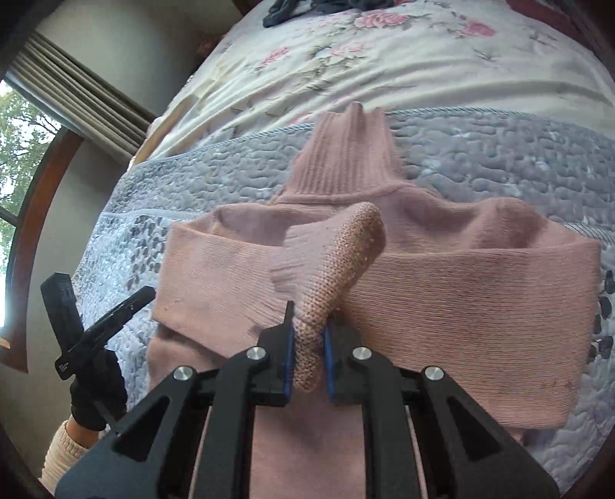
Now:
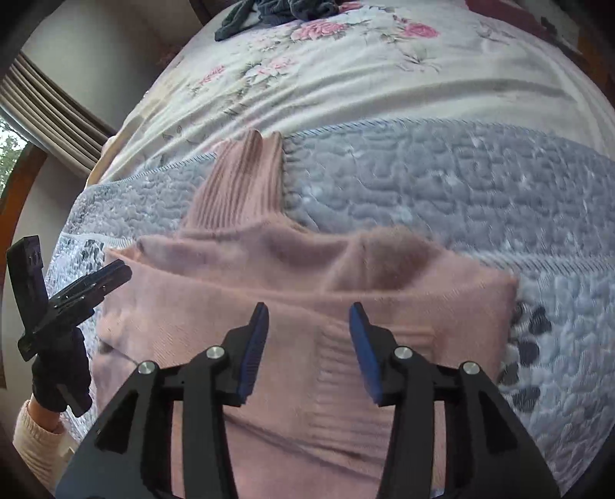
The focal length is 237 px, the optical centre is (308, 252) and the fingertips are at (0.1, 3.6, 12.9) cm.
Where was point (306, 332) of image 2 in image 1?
[459, 286]
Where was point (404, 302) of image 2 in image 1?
[534, 257]
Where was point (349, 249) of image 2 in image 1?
[483, 214]
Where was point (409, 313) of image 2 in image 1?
[538, 266]
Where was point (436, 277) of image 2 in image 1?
[547, 241]
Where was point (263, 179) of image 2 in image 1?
[381, 149]
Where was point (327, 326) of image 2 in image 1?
[478, 278]
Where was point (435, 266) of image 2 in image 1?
[545, 233]
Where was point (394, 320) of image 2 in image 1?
[530, 272]
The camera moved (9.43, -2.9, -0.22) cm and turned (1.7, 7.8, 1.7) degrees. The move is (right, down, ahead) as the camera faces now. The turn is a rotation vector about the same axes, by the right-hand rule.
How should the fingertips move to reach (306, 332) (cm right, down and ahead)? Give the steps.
Same point in image 1: (459, 286)
Lens distortion: too large to triangulate
Depth by eye ≈ 16.3 cm
Right of the camera ≈ -0.1 cm
Down from the camera ≈ 5.7 cm
Offset = (right, down, depth) - fingertips = (-0.1, 5.7, 16.3) - (0.1, 3.6, 12.9) = (-0.2, 2.1, 3.4) cm
Between the fingers? no
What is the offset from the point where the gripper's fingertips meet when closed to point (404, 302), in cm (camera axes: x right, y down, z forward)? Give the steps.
Same point in image 1: (534, 257)
Lens distortion: too large to triangulate
Depth by eye ≈ 14.2 cm
Right of the camera ≈ 6.2 cm
Down from the camera ≈ 3.2 cm
Offset = (right, down, depth) - fingertips = (6.2, 3.2, 14.2) - (0.1, 3.6, 12.9) = (6.1, -0.4, 1.3) cm
Between the fingers? no
